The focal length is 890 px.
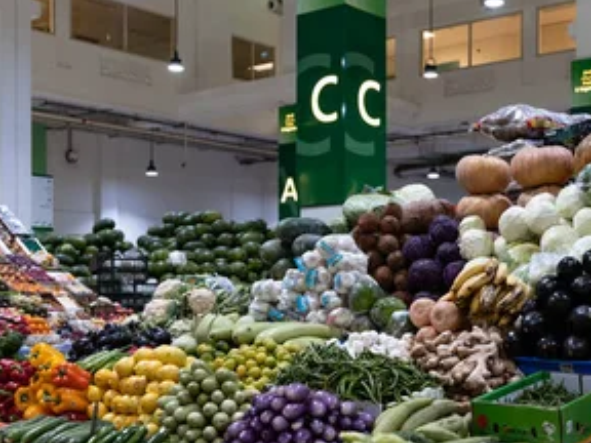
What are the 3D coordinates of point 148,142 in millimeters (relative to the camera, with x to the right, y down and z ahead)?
(-3517, -1893, 21615)

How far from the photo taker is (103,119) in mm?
18487

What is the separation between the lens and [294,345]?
13.8ft

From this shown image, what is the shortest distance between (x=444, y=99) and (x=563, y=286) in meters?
15.6

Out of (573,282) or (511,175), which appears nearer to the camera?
(573,282)

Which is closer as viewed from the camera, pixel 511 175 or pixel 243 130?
pixel 511 175

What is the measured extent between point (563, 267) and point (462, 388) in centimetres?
75

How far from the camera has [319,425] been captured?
2.96 metres

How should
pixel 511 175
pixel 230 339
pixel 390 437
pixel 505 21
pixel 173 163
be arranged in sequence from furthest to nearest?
1. pixel 173 163
2. pixel 505 21
3. pixel 511 175
4. pixel 230 339
5. pixel 390 437

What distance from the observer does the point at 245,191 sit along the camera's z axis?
2438cm

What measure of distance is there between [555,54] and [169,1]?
7959mm

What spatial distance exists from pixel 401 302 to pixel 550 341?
1122mm

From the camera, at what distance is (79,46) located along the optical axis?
1691 centimetres

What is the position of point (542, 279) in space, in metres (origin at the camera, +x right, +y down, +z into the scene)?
(1.16, 0.27, 4.17)

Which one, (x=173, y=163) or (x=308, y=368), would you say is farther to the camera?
(x=173, y=163)

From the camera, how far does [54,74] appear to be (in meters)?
16.4

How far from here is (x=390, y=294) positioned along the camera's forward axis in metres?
5.18

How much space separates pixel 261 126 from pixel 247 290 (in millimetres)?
14480

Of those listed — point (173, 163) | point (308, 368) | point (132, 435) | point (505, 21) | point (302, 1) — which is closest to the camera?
point (132, 435)

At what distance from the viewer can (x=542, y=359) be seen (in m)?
3.94

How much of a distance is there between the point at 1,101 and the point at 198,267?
4.39 metres

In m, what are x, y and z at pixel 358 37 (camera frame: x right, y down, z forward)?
(0.61, -1.78, 8.69)

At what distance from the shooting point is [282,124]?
1624 cm
